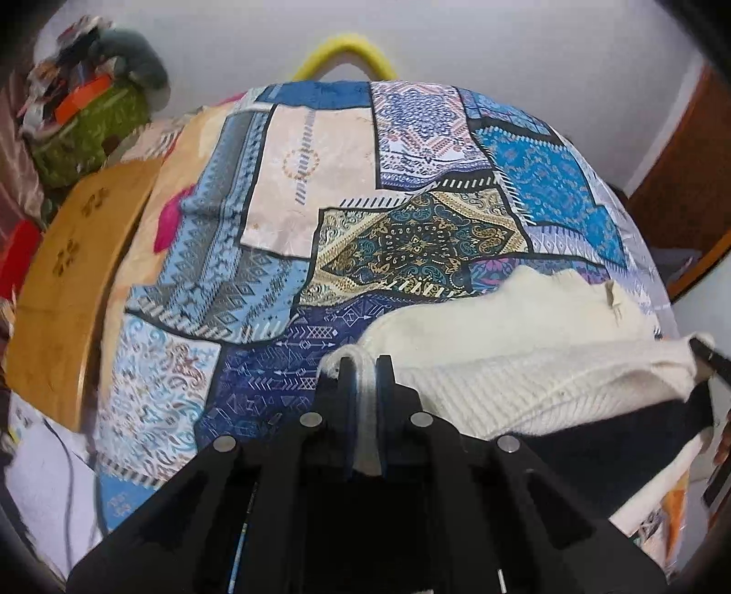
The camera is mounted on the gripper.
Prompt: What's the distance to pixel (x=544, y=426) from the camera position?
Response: Roughly 10.6 cm.

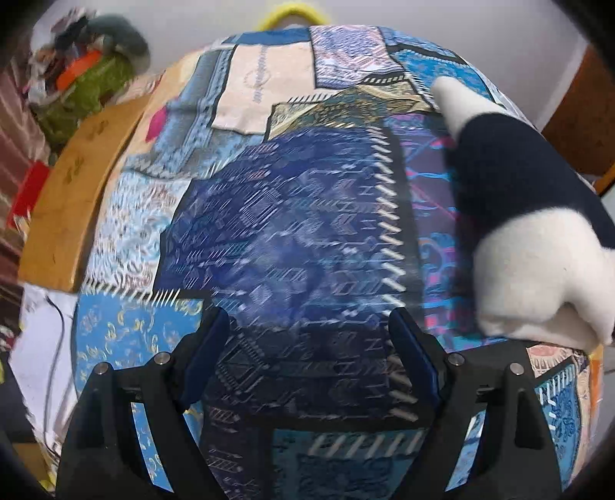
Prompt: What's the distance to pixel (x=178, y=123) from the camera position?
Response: Roughly 28.9 cm.

